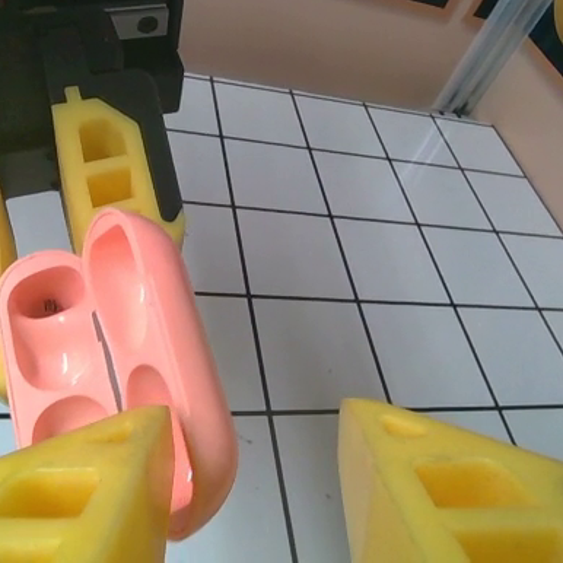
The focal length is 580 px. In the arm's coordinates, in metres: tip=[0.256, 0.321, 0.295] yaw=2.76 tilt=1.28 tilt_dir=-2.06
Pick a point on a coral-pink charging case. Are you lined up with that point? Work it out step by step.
Coral-pink charging case: pixel (78, 369)
Spot straight below the gripper: (246, 442)
Gap right in the image ≈ -0.029 m
Gap up in the image ≈ 0.019 m
Image right, in the arm's axes = (cos(yaw), sin(yaw)) = (cos(2.76), sin(2.76)) = (-0.928, 0.372)
Image up, in the arm's axes = (-sin(yaw), cos(yaw)) = (-0.372, -0.928)
Move = gap right × image right + gap up × image up = -0.029 × (-0.928, 0.372) + 0.019 × (-0.372, -0.928) = (0.020, -0.028) m
New position = tip + move = (0.256, 0.321) + (0.020, -0.028) = (0.276, 0.293) m
Length of the move = √(0.020² + (-0.028)²) = 0.034 m
Lined up (within 0.02 m)? 0.034 ≥ 0.02, so no
